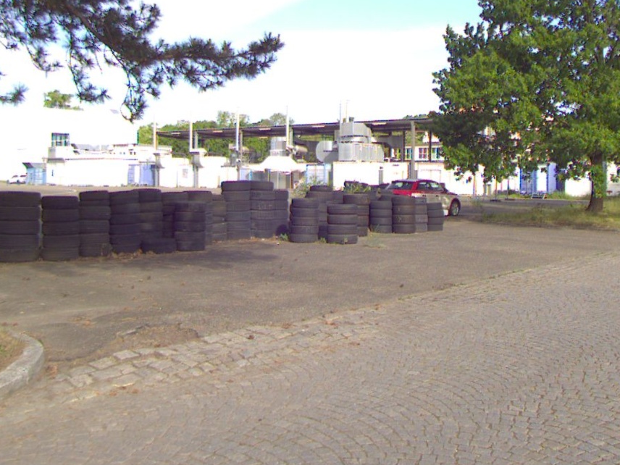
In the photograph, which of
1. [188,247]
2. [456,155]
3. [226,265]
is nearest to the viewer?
[226,265]

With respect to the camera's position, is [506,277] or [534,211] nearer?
[506,277]

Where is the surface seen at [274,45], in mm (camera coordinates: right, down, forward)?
(-511, -2548, 9941)

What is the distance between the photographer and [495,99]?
23.7 m

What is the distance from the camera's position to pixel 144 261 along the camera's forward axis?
38.8 feet

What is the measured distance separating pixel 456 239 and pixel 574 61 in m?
11.3

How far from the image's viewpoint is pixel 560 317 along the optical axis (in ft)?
25.8

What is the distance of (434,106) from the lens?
1063 inches

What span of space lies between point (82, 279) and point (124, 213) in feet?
12.9

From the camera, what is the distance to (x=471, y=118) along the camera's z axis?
24.3m

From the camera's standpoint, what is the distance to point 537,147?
2337 cm

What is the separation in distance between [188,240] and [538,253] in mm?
6711

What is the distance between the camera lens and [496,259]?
40.9 feet

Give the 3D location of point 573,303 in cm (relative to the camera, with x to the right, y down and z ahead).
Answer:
(313, 81, 864)

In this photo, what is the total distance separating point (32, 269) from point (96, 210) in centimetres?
262

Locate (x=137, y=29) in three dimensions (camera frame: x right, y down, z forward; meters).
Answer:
(-2.62, -2.94, 10.55)

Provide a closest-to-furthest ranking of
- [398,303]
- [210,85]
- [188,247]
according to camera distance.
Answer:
[398,303] < [210,85] < [188,247]

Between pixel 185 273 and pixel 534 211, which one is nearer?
pixel 185 273

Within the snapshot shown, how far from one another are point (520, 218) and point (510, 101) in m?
4.20

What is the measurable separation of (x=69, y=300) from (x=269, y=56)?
13.7 feet

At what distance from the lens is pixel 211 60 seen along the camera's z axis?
31.9 feet

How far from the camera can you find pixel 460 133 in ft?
91.9
